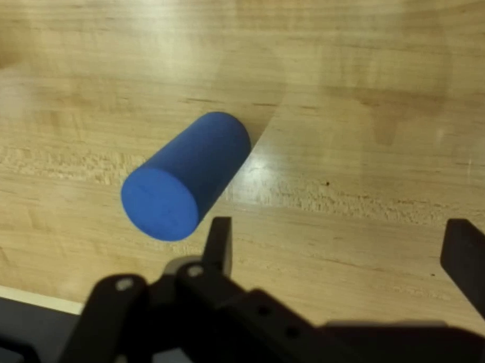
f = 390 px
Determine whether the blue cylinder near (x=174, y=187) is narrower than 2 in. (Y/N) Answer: Y
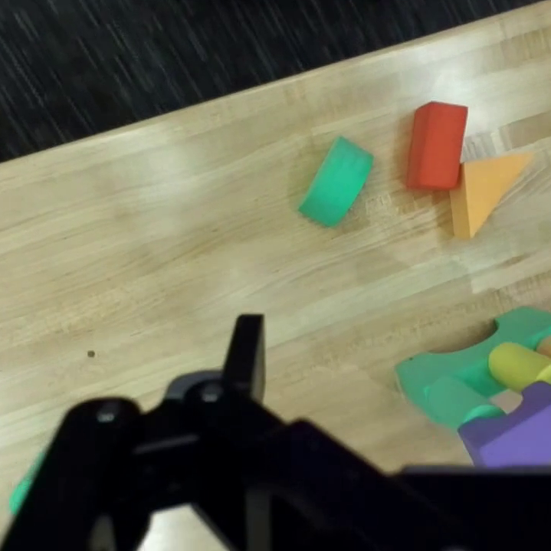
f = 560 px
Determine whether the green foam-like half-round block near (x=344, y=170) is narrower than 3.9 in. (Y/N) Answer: Y
